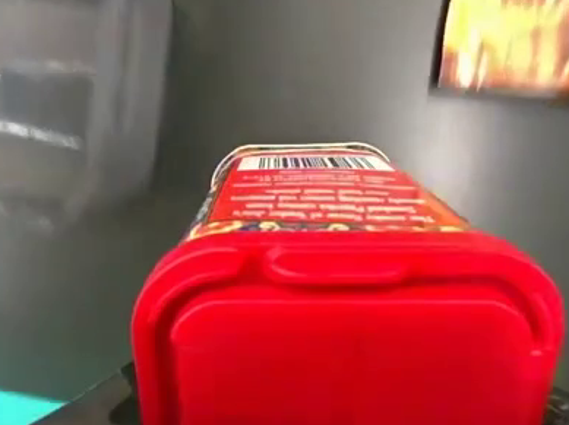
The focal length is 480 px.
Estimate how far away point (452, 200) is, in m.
0.23
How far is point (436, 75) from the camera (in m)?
0.23
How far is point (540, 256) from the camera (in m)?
0.23
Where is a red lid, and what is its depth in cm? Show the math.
Position in the image: (155, 412)
Opposite edges: (138, 370), (552, 370)
Size in the image = 552 - 138 = 414 px
Physical size ≈ 4.8 cm
Depth = focal length * physical size / size in the image = 480 * 4.8 / 414 = 5.6 cm
